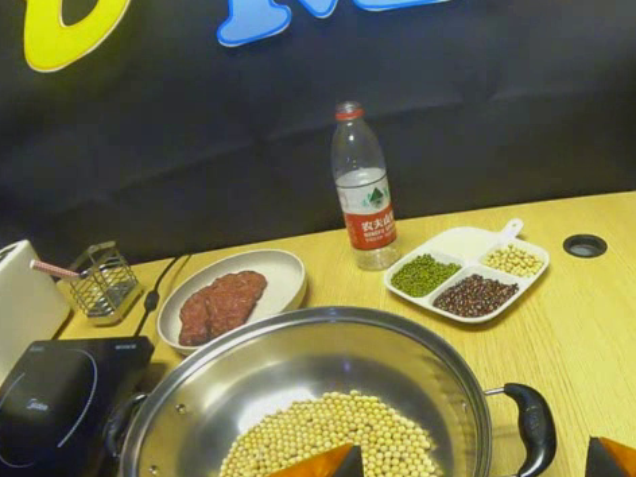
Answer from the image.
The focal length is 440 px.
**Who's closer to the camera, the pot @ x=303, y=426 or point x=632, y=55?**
pot @ x=303, y=426

